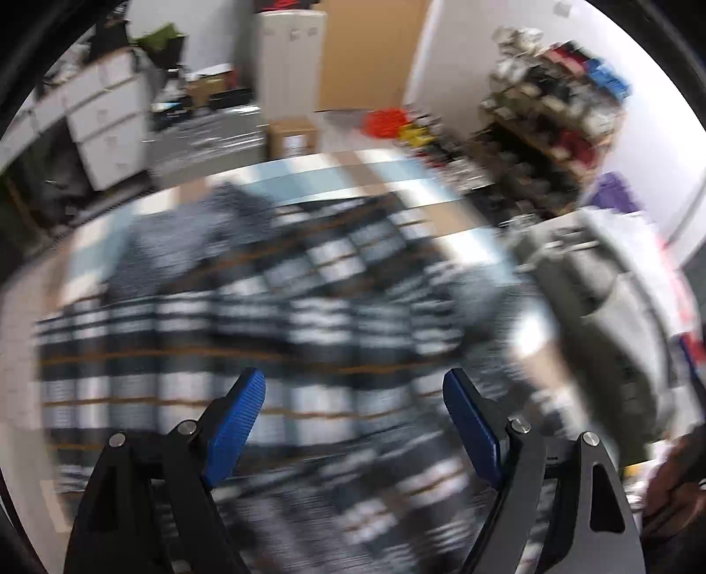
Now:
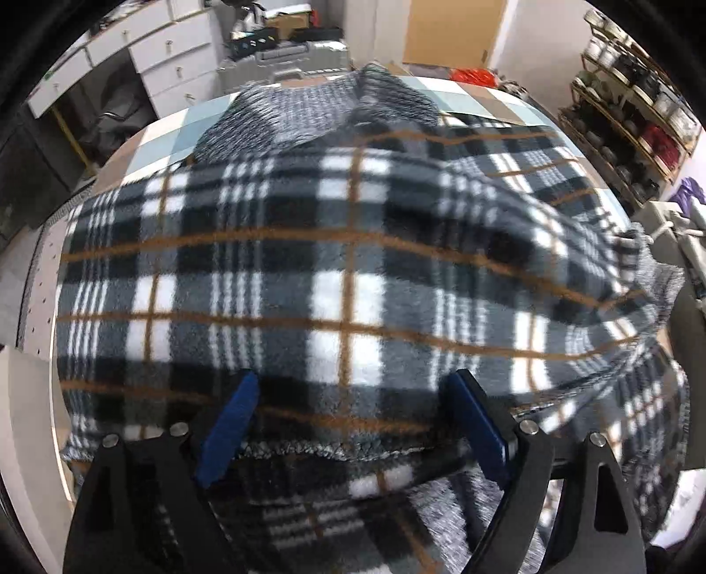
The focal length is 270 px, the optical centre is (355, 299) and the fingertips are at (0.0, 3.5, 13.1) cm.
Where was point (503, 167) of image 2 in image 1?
[330, 255]
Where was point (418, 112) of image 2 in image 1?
[256, 222]
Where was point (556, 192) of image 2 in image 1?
[389, 263]
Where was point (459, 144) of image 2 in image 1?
[286, 248]
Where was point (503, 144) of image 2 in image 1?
[330, 233]
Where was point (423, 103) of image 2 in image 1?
[261, 210]
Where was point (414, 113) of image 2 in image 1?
[253, 223]
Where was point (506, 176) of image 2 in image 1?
[334, 263]
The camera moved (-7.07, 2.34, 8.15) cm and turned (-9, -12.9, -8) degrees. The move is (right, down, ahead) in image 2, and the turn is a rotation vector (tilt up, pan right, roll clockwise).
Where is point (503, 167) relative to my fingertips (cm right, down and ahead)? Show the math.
Same point in image 1: (330, 255)
Lens distortion: too large to triangulate
Estimated depth ≈ 19.6 cm
Right of the camera ≈ 13.5 cm
Down from the camera ≈ -12.0 cm
Offset = (right, down, depth) - fingertips = (13.5, -12.0, 19.6) - (0.0, 3.5, 13.1) = (13.5, -15.5, 6.5) cm
Between the fingers? no
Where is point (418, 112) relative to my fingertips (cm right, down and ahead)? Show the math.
Same point in image 1: (256, 222)
Lens distortion: too large to triangulate
Estimated depth ≈ 20.6 cm
Right of the camera ≈ 6.0 cm
Down from the camera ≈ -17.7 cm
Offset = (right, down, depth) - fingertips = (6.0, -17.7, 20.6) - (0.0, 3.5, 13.1) = (6.0, -21.2, 7.5) cm
Between the fingers? no
